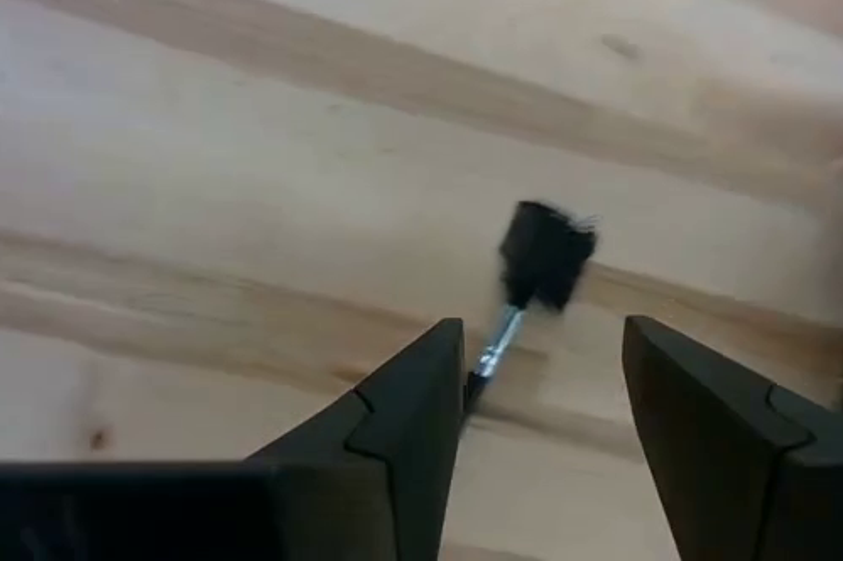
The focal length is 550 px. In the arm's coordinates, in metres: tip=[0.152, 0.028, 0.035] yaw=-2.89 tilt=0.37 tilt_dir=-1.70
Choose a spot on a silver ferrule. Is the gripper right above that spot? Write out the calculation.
Silver ferrule: at (512, 313)
Going straight down, the gripper lands at: (516, 315)
Offset right in the picture: about -0.001 m
Offset up in the picture: about 0.000 m
Picture right, in the arm's axes = (cos(yaw), sin(yaw)) = (cos(-2.89), sin(-2.89)) = (-0.969, -0.249)
Picture up, in the arm's axes = (-sin(yaw), cos(yaw)) = (0.249, -0.969)
Move = offset right * picture right + offset up * picture up = -0.001 * (-0.969, -0.249) + 0.000 * (0.249, -0.969) = (0.001, 0.000) m
Target = tip + move = (0.152, 0.028) + (0.001, 0.000) = (0.153, 0.028) m
Distance to move = sqrt(0.001^2 + 0.000^2) = 0.001 m
Lined up (within 0.02 m)? 0.001 < 0.02, so yes
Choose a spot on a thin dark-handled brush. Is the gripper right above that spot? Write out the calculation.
Thin dark-handled brush: at (549, 242)
Going straight down, the gripper lands at: (516, 315)
Offset right in the picture: about 0.009 m
Offset up in the picture: about 0.022 m
Picture right, in the arm's axes = (cos(yaw), sin(yaw)) = (cos(-2.89), sin(-2.89)) = (-0.969, -0.249)
Picture up, in the arm's axes = (-sin(yaw), cos(yaw)) = (0.249, -0.969)
Move = offset right * picture right + offset up * picture up = 0.009 * (-0.969, -0.249) + 0.022 * (0.249, -0.969) = (-0.003, -0.024) m
Target = tip + move = (0.152, 0.028) + (-0.003, -0.024) = (0.149, 0.004) m
Distance to move = sqrt((-0.003)^2 + (-0.024)^2) = 0.024 m
Lined up (within 0.02 m)? 0.024 >= 0.02, so no
